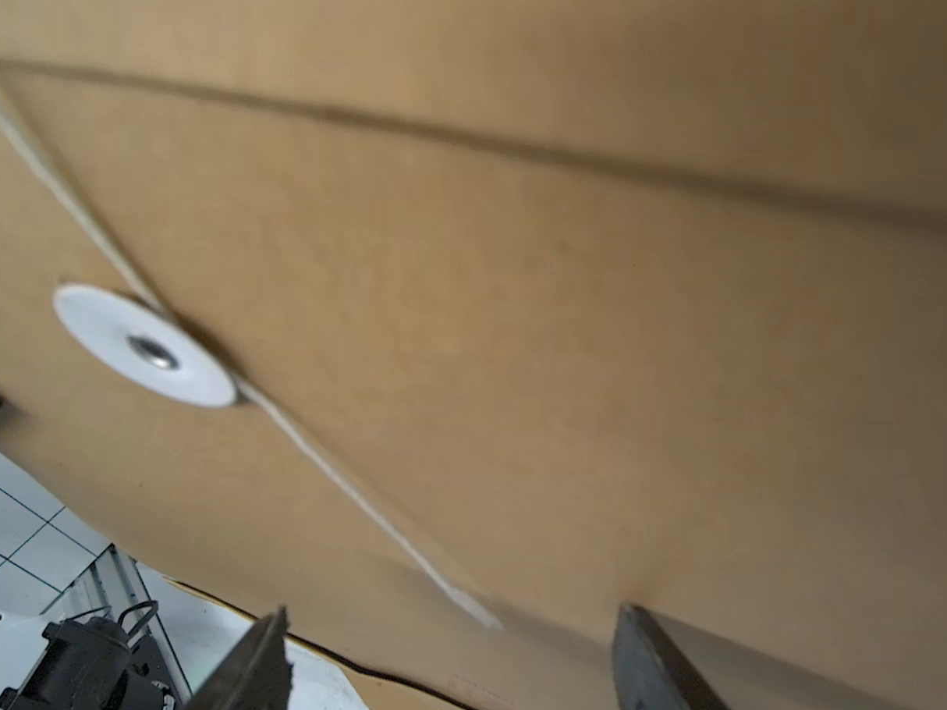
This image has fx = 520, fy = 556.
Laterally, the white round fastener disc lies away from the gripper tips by 5 cm to the left.
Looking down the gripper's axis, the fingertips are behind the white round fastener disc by 1 cm.
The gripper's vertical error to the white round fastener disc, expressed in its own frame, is 5 cm up.
